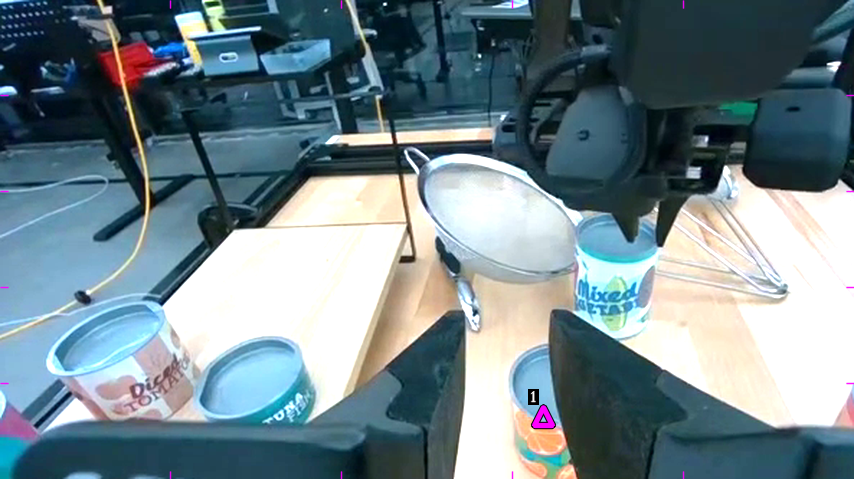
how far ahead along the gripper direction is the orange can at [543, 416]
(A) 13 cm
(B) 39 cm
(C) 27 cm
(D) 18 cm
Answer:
A
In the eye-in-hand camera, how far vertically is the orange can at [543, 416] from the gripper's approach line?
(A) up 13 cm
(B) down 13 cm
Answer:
B
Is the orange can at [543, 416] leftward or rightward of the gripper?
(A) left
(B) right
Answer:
B
